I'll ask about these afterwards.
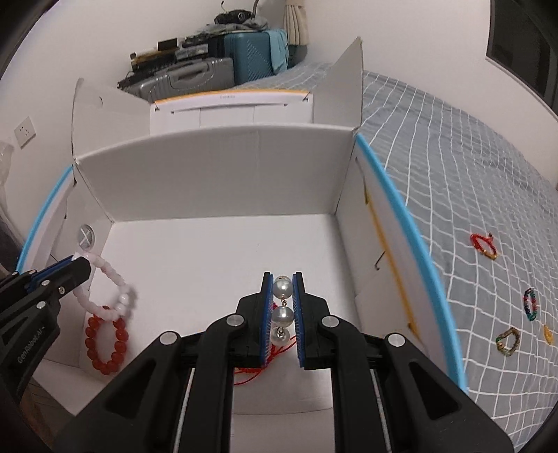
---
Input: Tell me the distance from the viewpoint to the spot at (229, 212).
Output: 10.2 inches
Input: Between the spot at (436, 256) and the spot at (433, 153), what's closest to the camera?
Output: the spot at (436, 256)
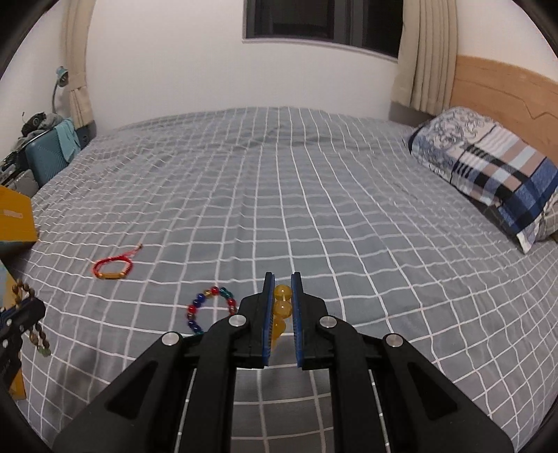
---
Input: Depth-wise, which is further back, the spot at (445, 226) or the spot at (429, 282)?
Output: the spot at (445, 226)
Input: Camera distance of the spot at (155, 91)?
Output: 31.2 inches
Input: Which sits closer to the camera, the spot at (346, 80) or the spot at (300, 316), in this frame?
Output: the spot at (300, 316)
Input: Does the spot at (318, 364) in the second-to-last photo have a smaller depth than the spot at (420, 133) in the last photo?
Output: yep
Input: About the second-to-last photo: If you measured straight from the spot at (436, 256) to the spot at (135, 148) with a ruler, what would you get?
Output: 15.3 inches
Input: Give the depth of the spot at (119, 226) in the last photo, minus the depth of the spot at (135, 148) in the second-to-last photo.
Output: 6.1 inches
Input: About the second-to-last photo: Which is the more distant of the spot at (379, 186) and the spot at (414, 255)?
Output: the spot at (379, 186)
